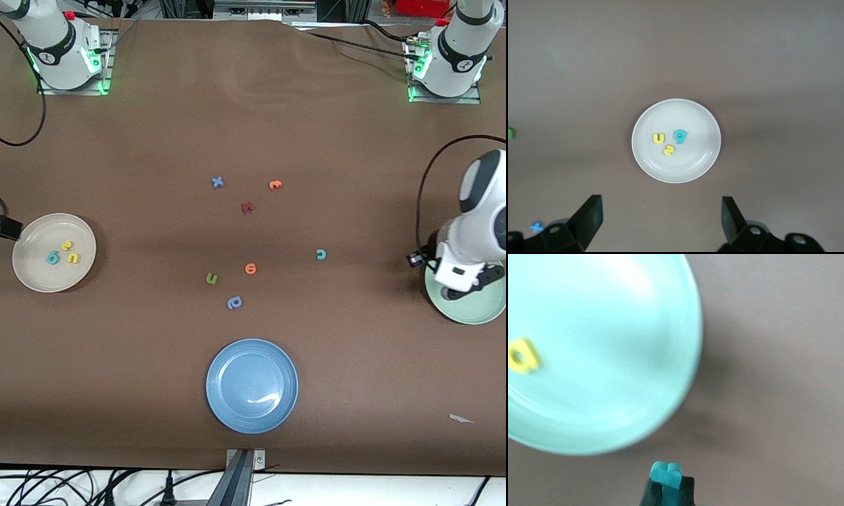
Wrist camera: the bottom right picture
The teal letter at (667, 476) is at a depth of 5.8 inches.
From where the picture was taken, the green plate at (672, 292) is about 7.8 inches away.
The spot at (597, 336) appears at a camera distance of 8.7 inches.
distance from the spot at (597, 336) to the teal letter at (667, 476) is roughly 4.9 inches
When the spot at (836, 261) and the spot at (713, 488) are compared by distance to the camera, the closer is the spot at (836, 261).
The camera sees the spot at (548, 297) at a depth of 8.5 inches.
The camera sees the spot at (799, 267) at a depth of 7.8 inches.
